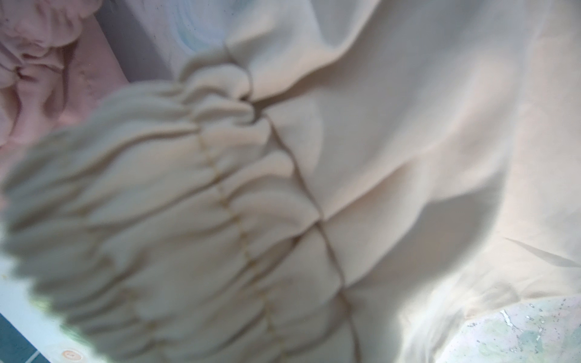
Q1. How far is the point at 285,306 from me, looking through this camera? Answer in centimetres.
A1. Roughly 12.1 centimetres from the viewpoint.

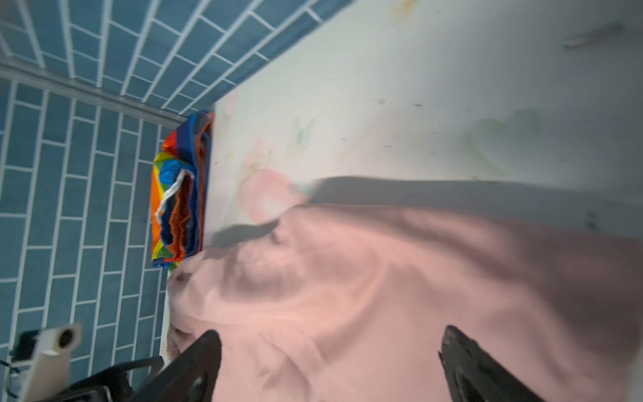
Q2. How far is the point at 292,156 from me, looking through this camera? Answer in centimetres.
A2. Roughly 27.6 centimetres from the viewpoint.

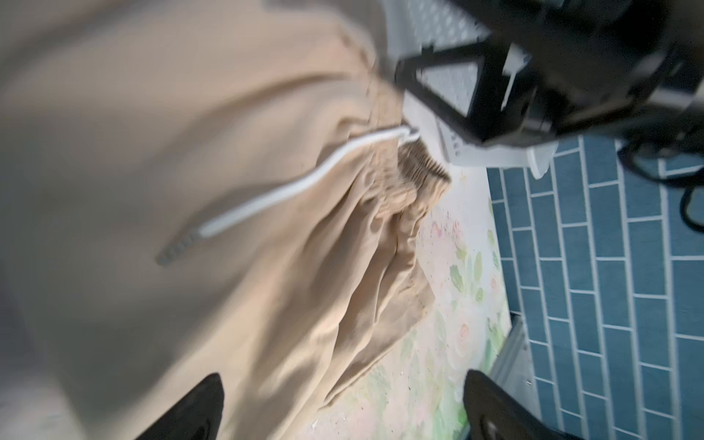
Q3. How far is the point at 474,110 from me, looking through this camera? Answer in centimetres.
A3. Roughly 15.8 centimetres from the viewpoint.

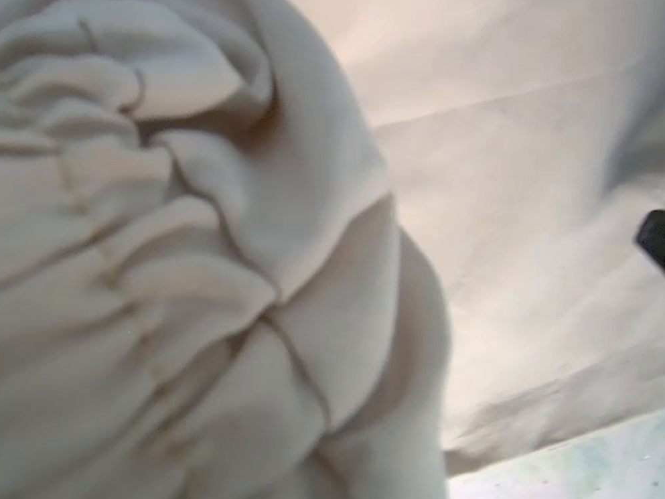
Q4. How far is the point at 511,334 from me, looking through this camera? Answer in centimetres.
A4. Roughly 26.1 centimetres from the viewpoint.

